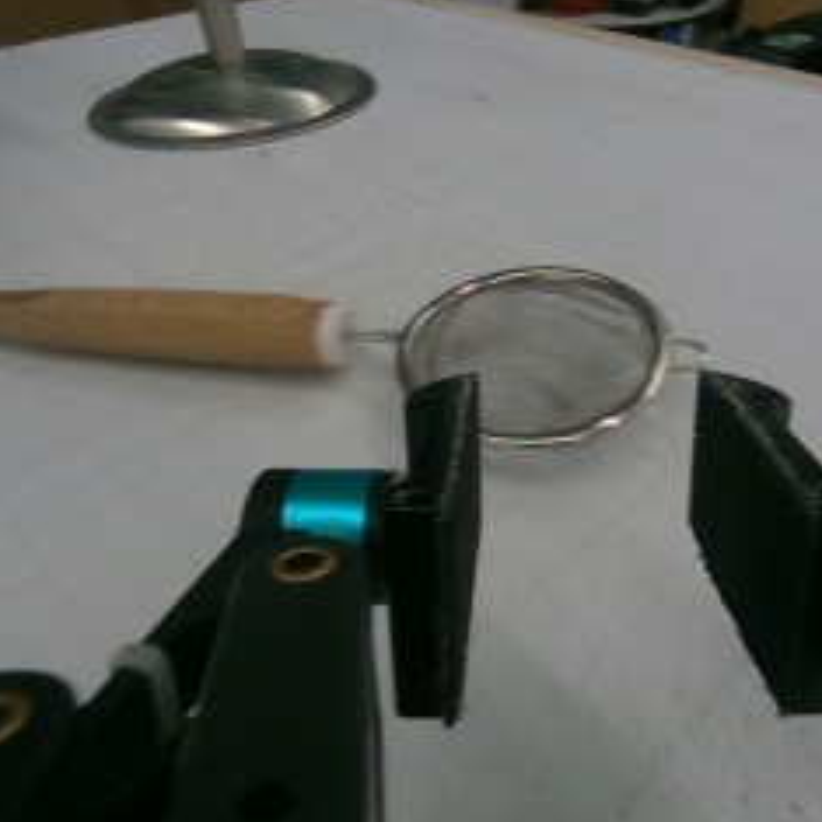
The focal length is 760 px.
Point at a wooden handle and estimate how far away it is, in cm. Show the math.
Pixel: (180, 327)
Edge pixels: (151, 357), (155, 291)
Span in the image = sqrt((155 - 151)**2 + (357 - 291)**2) = 66 px
Real span ~ 1.9 cm
Depth = focal length * real span / span in the image = 760 * 1.9 / 66 = 21.9 cm
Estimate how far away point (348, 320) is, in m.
0.211
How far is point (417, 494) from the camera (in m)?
0.074
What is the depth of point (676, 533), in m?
0.167
